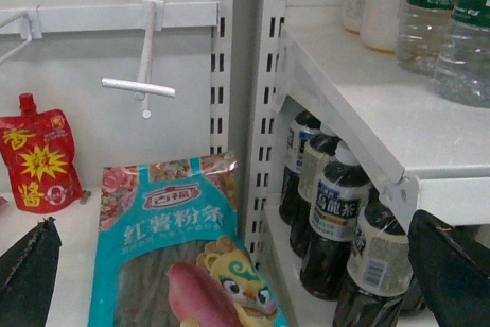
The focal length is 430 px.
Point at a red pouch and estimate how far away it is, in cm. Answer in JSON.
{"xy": [39, 162], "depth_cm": 57.1}
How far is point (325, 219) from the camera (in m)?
0.476
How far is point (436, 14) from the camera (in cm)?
36.3
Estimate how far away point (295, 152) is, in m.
0.593
